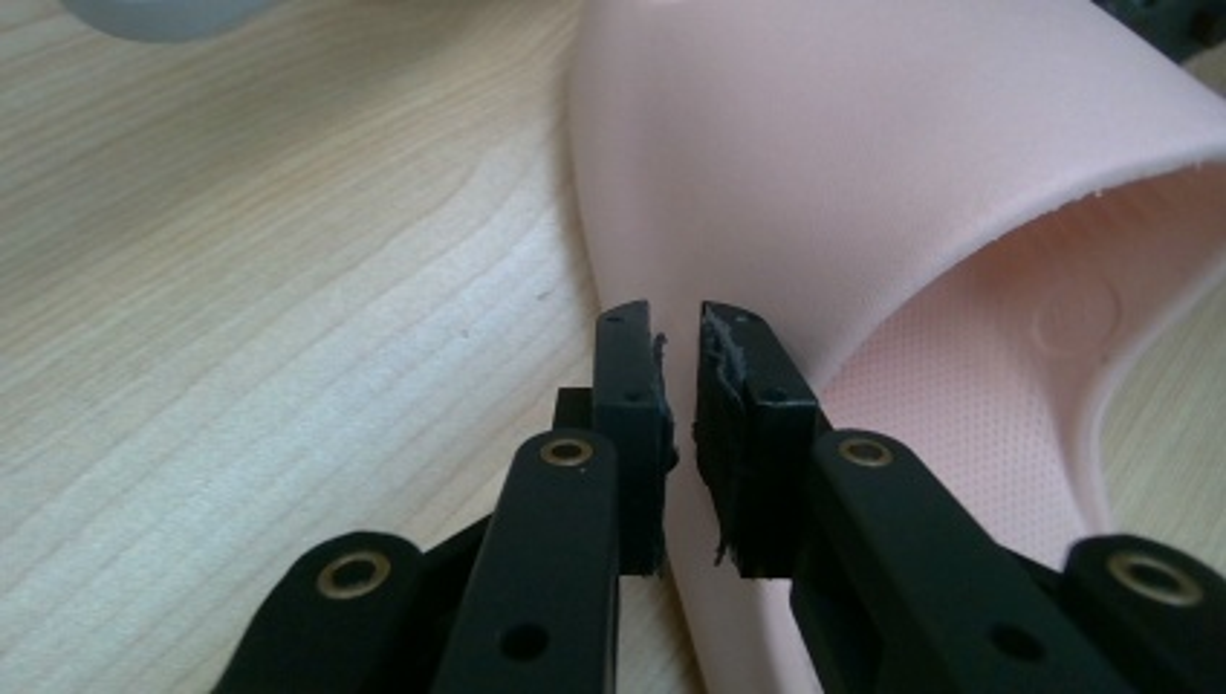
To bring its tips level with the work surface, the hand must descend 33 millimeters.
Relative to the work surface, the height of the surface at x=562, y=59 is 0 millimeters.
